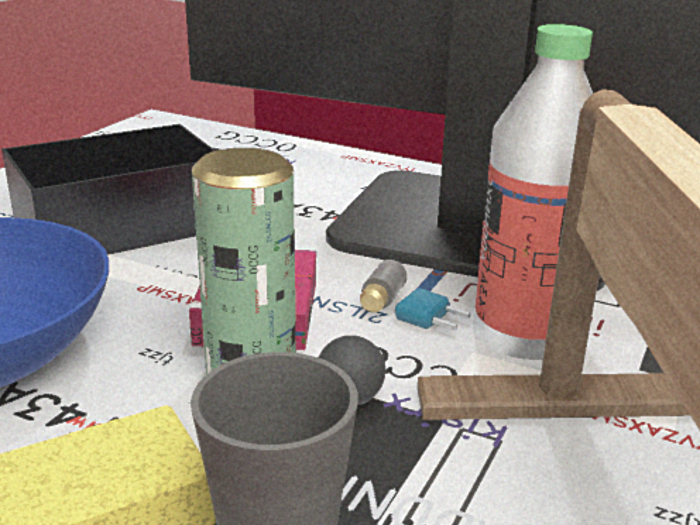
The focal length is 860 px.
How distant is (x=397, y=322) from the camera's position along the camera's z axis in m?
0.571

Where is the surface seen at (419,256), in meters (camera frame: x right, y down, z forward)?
(0.052, -0.005, 0.640)

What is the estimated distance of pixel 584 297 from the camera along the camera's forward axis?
17.59 inches

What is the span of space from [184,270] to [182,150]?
154 mm

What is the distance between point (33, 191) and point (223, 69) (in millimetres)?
199

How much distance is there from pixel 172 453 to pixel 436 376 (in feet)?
0.552

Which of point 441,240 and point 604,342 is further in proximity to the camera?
point 441,240

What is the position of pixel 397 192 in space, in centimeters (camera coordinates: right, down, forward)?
(4.1, -6.1, 74.9)

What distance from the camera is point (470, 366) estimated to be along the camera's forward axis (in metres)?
0.526

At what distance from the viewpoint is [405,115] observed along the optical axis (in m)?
1.094

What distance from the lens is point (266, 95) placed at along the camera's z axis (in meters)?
1.177

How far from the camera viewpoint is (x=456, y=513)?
41.1 centimetres

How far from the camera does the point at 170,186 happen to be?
25.80 inches

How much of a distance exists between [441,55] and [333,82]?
93 mm

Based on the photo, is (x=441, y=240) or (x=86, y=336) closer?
(x=86, y=336)

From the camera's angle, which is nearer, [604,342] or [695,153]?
[695,153]

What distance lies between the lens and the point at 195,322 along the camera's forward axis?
0.532 meters
